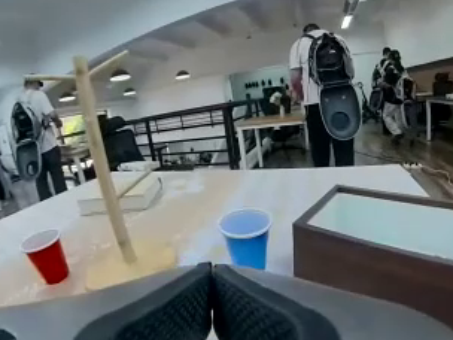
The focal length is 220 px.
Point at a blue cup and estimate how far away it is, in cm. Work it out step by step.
Location: (246, 236)
Edge pixels: (225, 239), (268, 239)
Apparent span = 268 - 225 = 43 px
Physical span ≈ 6.0 cm
Distance from the camera = focal length * physical span / apparent span = 220 * 6.0 / 43 = 30.7 cm
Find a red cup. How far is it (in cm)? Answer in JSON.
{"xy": [46, 255], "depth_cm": 31.5}
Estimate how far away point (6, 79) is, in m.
4.052
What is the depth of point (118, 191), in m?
0.640
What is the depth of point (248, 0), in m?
2.640
